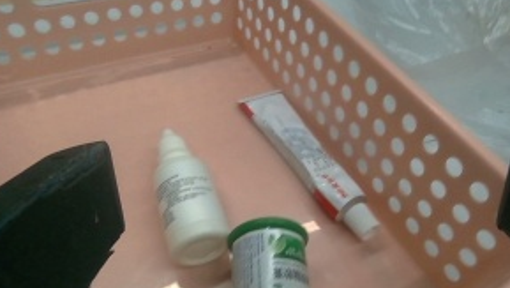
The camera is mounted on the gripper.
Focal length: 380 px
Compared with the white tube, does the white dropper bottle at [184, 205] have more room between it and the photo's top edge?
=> Yes
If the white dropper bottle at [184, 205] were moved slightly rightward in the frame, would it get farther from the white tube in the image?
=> No
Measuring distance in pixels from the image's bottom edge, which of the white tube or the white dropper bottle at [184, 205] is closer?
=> The white dropper bottle
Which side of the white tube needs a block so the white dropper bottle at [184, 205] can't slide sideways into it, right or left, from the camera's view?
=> Left
